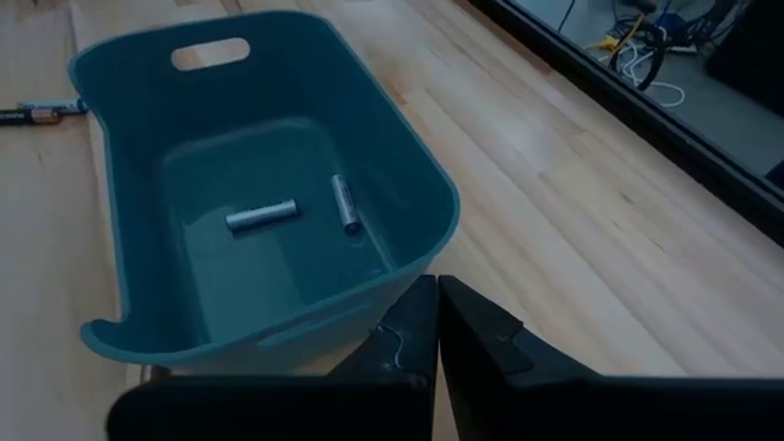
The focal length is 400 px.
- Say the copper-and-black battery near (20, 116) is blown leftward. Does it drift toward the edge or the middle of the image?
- The edge
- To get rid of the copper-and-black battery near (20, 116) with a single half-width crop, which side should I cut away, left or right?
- Left
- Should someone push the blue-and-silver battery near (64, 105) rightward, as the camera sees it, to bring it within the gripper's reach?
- Yes
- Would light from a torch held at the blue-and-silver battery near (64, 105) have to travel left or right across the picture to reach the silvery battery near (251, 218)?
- Right
